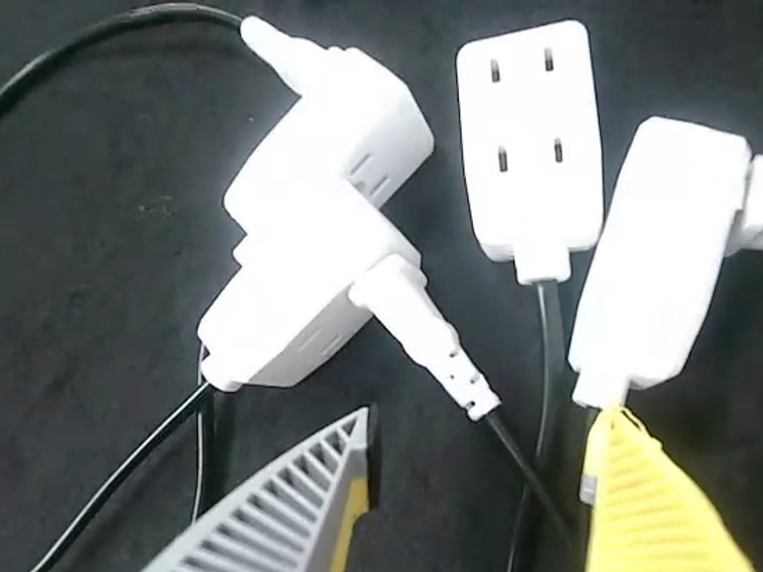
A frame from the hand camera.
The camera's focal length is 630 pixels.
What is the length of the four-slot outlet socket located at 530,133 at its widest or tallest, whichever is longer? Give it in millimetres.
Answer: 57
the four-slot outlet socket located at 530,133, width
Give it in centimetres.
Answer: 3.0
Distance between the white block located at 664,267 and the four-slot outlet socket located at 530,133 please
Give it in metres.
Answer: 0.044
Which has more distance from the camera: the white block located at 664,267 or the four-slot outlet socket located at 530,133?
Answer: four-slot outlet socket
